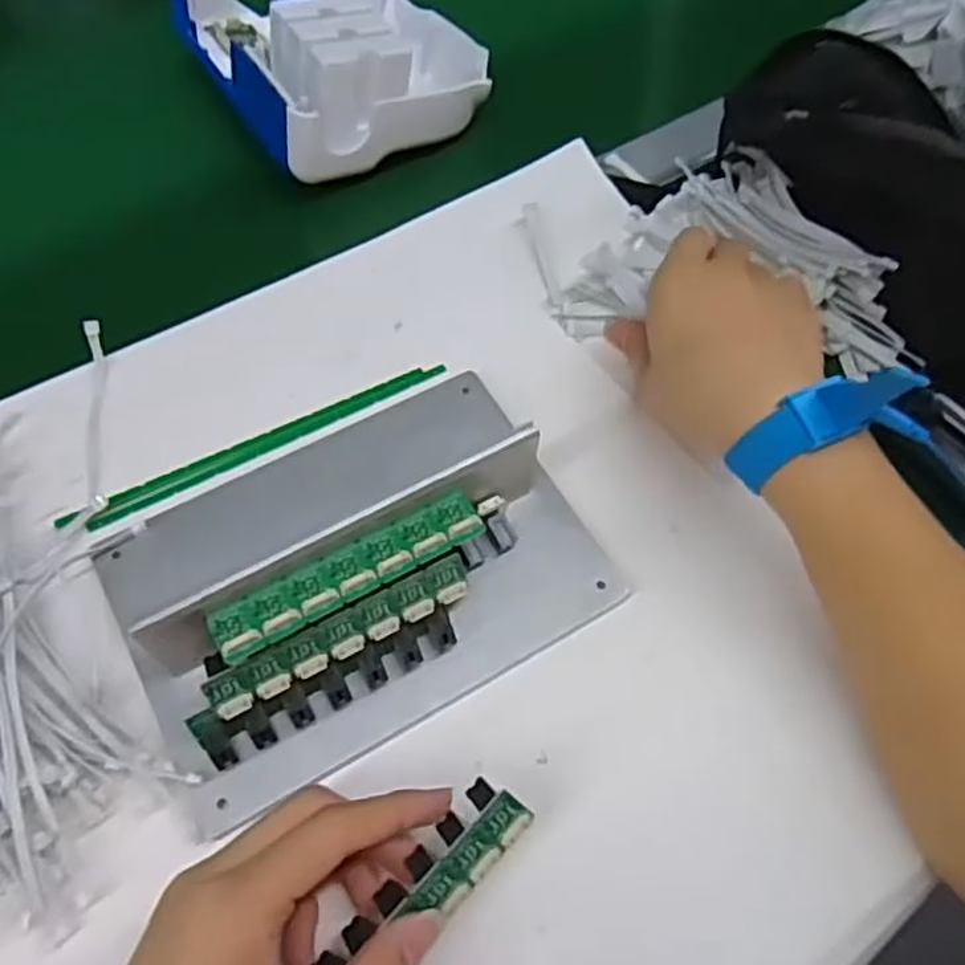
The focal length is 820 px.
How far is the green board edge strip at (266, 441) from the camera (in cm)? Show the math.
Opposite edges: (86, 524), (443, 364)
Real size ~ 19.3 cm
Size in pixels = sqrt((443 - 86)**2 + (524 - 364)**2) = 391 px
Distance = focal length * real size / size in pixels = 820 * 19.3 / 391 = 40.5 cm
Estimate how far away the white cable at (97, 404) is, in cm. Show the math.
Opposite edges: (95, 319), (98, 510)
Real size ~ 9.4 cm
Size in pixels = sqrt((98 - 95)**2 + (510 - 319)**2) = 191 px
Distance = focal length * real size / size in pixels = 820 * 9.4 / 191 = 40.4 cm
